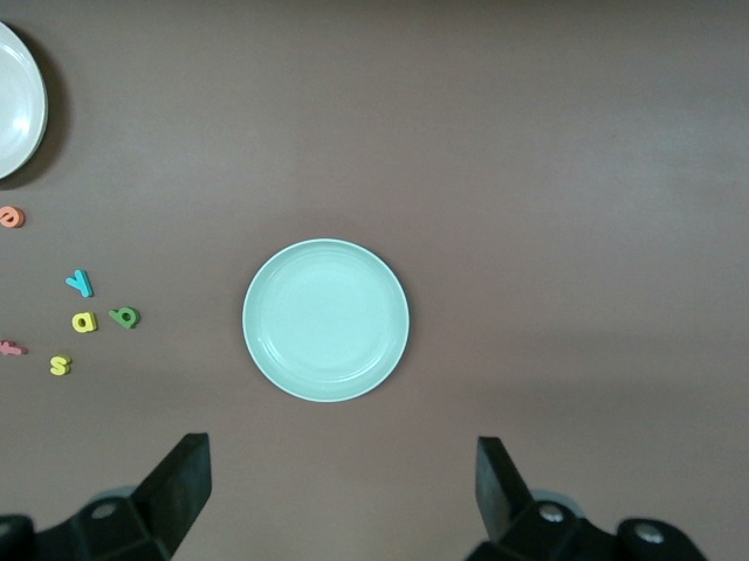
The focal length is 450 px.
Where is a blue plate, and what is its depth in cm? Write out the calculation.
Position in the image: (325, 306)
Edges: (242, 320), (409, 320)
Size in the image = 409 − 242 = 167 px
Physical size ≈ 20.0 cm
Depth = focal length × physical size / size in the image = 450 × 20.0 / 167 = 53.9 cm
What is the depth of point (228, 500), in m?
0.599
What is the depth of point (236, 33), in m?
0.526
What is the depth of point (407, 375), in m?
0.571
